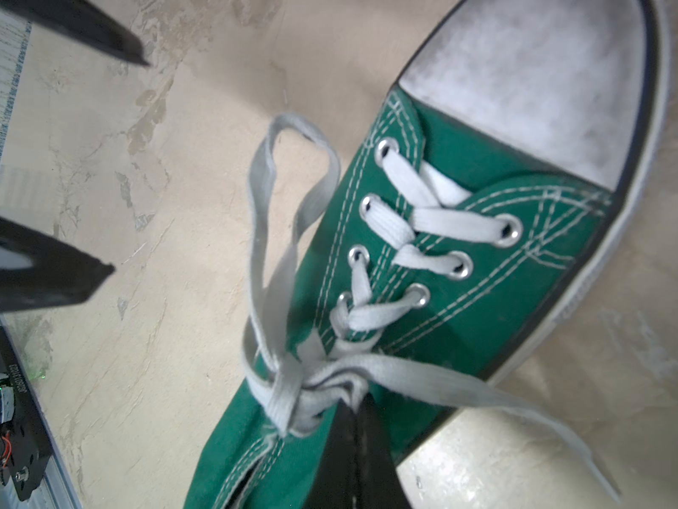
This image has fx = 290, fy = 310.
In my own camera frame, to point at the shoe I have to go up.
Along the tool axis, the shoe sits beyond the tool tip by 18mm.
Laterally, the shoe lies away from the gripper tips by 38mm to the right.
